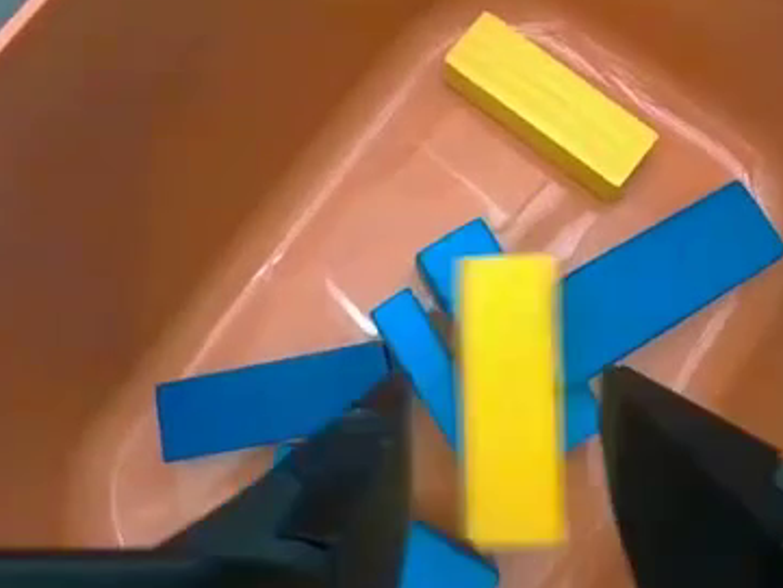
Prompt: Pick the nearer of the orange bin and the yellow bar near x=508, y=77.
[1] the yellow bar
[2] the orange bin
Response: 2

Prompt: What's the range from the camera to the blue bar near x=263, y=404?
[1] 21.3 cm
[2] 11.9 cm
[3] 6.7 cm
Response: 1

Prompt: Would you mind estimating how wide the yellow bar near x=508, y=77 is?
[1] 4.1 cm
[2] 2.7 cm
[3] 6.4 cm
Response: 2

Prompt: What's the biggest dimension of the yellow bar near x=508, y=77?
[1] 17.5 cm
[2] 11.2 cm
[3] 7.2 cm
[4] 4.6 cm
Response: 3

